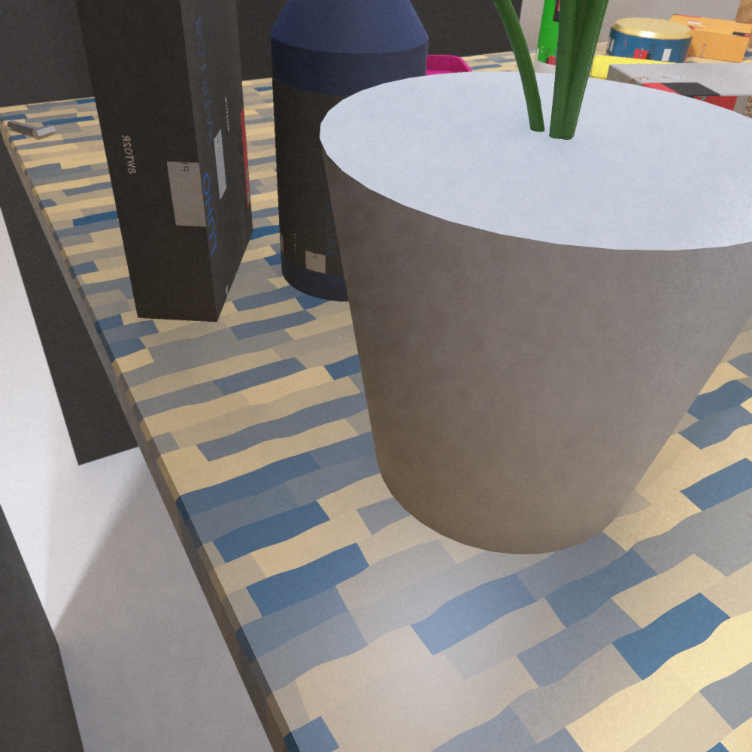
Query: Need the camera-distance difference: the can at column 650, row 40 minus the hex key at column 31, row 129. Answer in cm. Just the number.
Result: 21.4
Query: The box at column 716, row 37 is how far from the camera? Answer in cm. Just the number.
Result: 78.3
Query: Could you estimate how far the point at column 736, row 480 is from the camera? Answer in cm. Just the number.
Result: 26.5
Query: How far off is the point at column 78, row 585 from whoever took this picture? Answer in cm. Just the number.
Result: 103.5
Query: How far off is the point at column 381, row 346 from whoever took this picture? Answer in cm. Just the number.
Result: 20.0
